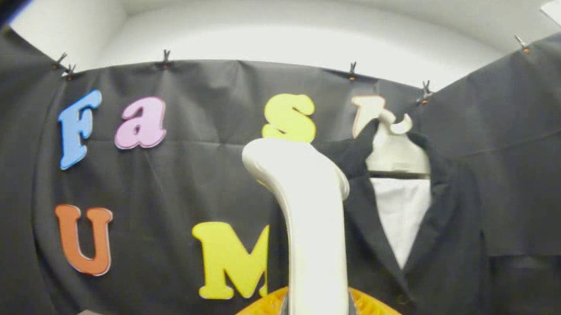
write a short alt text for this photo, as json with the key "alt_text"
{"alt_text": "colourful letters and a dark jacket on a hanger in front of a black cloth backdrop, with a white curved object in the foreground"}
Please tell me the depth of the point at (x=517, y=197) as seen from the camera. Report lengths in millimeters.
457
From the dark jacket near (x=440, y=255), how far is the point at (x=195, y=301) in millimeters?
743
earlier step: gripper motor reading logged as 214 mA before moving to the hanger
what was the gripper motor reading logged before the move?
214 mA
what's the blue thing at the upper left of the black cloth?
it's a blue letter f.
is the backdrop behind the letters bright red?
no, it's black
